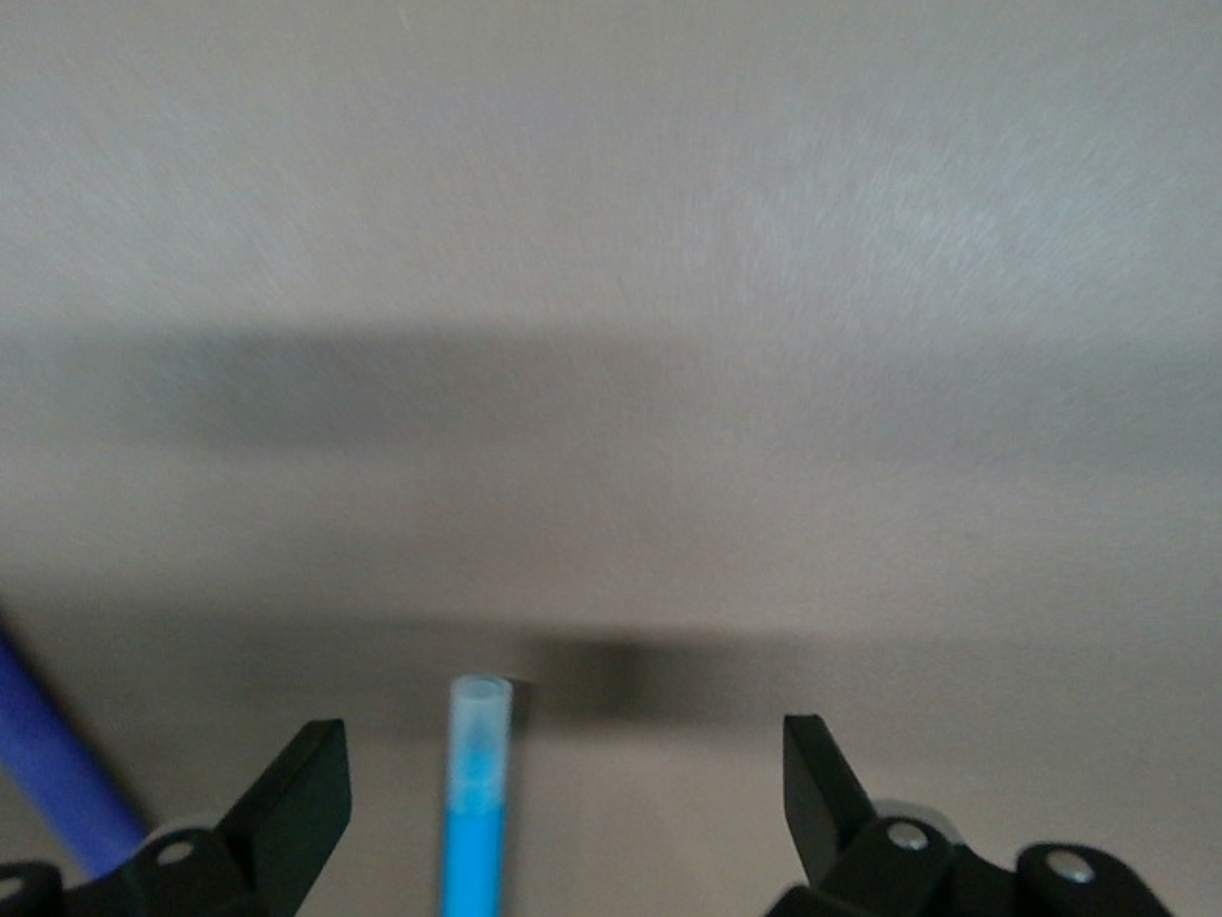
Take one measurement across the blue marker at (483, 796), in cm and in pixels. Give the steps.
Real size ≈ 1.5 cm
Opposite edges: (448, 795), (503, 797)
Size in pixels = sqrt((503 - 448)^2 + (797 - 795)^2) = 55 px
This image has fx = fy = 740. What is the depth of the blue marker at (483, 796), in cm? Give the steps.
Depth = focal length * real size / size in pixels = 740 * 1.5 / 55 = 20.2 cm
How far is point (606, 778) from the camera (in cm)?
20.3
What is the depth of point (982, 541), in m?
0.186
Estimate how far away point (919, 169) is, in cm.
16.9
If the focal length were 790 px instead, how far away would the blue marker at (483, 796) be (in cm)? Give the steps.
Depth = focal length * real size / size in pixels = 790 * 1.5 / 55 = 21.5 cm
